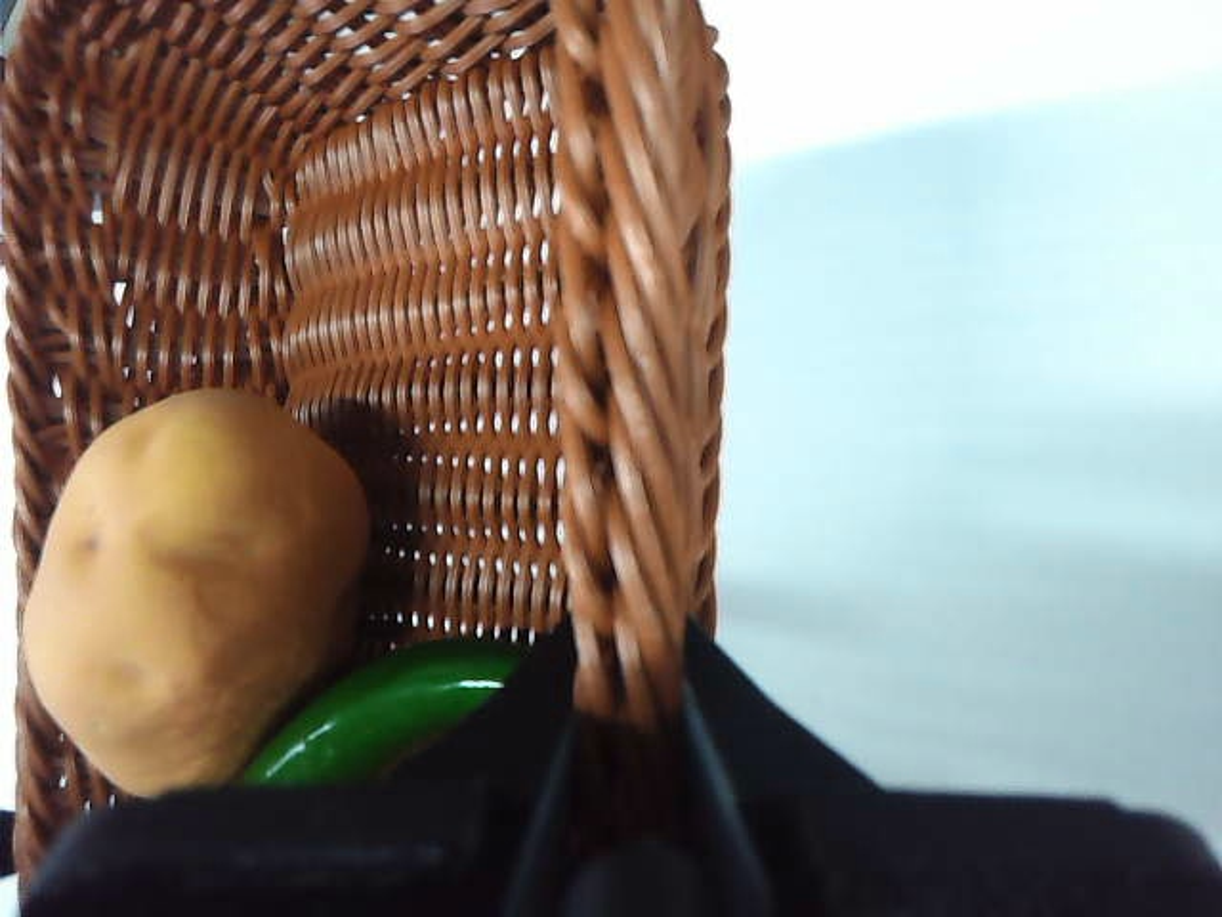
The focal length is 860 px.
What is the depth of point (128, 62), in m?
0.215
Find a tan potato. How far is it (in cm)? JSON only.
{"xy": [193, 591], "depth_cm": 16.2}
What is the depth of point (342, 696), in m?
0.168
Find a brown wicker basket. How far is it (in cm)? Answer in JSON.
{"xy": [422, 220], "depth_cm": 21.2}
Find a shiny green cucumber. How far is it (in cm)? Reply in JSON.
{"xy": [409, 696], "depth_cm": 16.3}
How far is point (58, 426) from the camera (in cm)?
21.5
